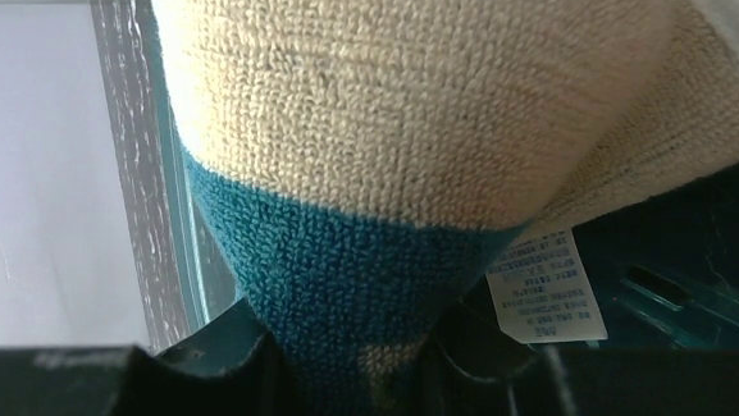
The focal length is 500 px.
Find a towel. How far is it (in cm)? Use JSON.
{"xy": [425, 72], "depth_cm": 6.5}
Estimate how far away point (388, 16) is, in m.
0.064
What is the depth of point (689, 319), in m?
0.113
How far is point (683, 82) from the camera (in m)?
0.080
